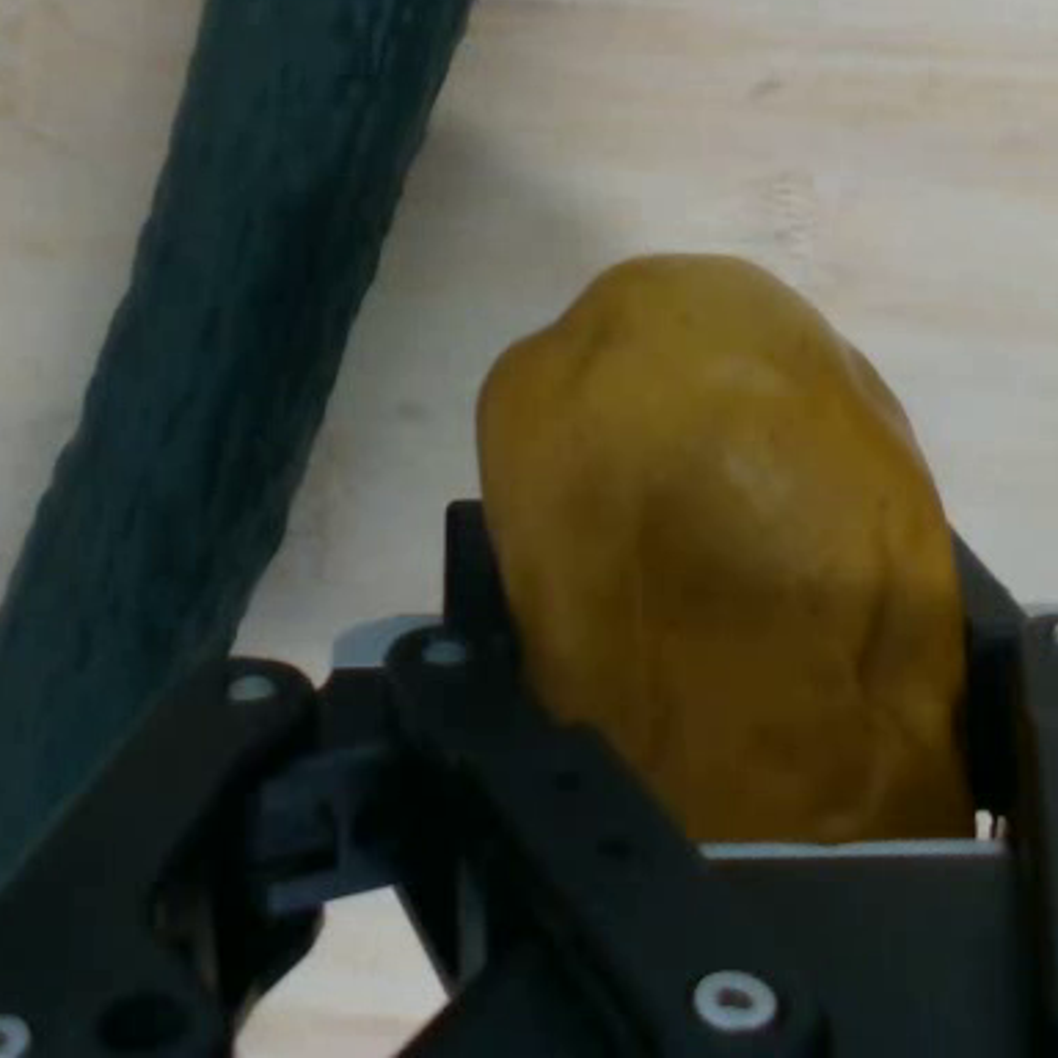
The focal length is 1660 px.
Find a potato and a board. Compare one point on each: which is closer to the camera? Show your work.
Potato: at (725, 538), depth ~ 15.2 cm
Board: at (1001, 42), depth ~ 25.5 cm
Compare the depths: 15.2 < 25.5
Closer to the camera: potato
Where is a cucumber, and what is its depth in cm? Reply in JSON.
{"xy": [285, 290], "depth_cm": 24.3}
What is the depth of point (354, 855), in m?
0.144
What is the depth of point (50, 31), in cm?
26.6
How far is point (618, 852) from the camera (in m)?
0.109
